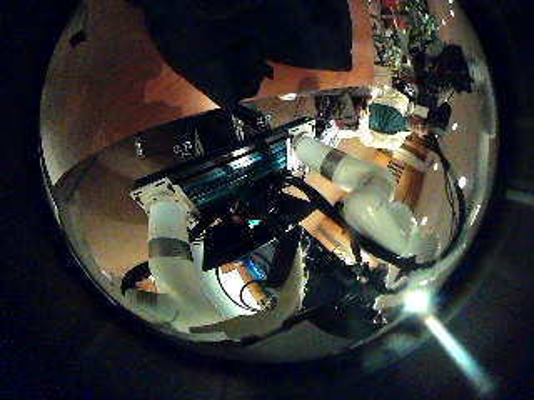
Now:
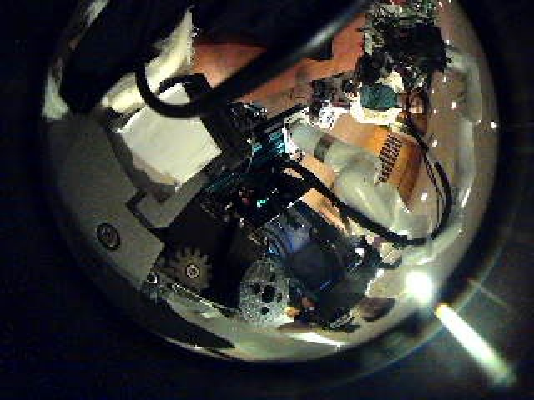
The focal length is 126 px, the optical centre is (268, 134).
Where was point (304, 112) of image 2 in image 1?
[311, 124]
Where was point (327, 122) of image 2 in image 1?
[330, 143]
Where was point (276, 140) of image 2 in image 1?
[277, 153]
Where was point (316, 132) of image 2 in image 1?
[323, 146]
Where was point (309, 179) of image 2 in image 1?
[313, 199]
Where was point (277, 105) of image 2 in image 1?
[281, 123]
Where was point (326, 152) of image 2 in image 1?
[335, 168]
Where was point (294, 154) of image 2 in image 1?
[297, 170]
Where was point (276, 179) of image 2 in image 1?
[274, 197]
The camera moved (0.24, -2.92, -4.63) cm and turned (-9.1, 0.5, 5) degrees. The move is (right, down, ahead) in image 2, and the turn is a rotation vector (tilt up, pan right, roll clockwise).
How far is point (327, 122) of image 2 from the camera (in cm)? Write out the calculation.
Match in image 1: (330, 143)
Lens distortion: small
Without the rotation = (330, 143) rotated by (9.1, -0.5, -5) degrees = (329, 118)
Parallax in y = 118 - 122 = -4 px, too small to triangulate
Estimated depth ≈ 157.7 cm
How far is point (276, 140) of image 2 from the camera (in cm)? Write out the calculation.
Match in image 1: (277, 153)
Lens distortion: small
Without the rotation = (277, 153) rotated by (9.1, -0.5, -5) degrees = (277, 132)
Parallax in y = 132 - 140 = -8 px, too small to triangulate
Estimated depth ≈ 44.9 cm
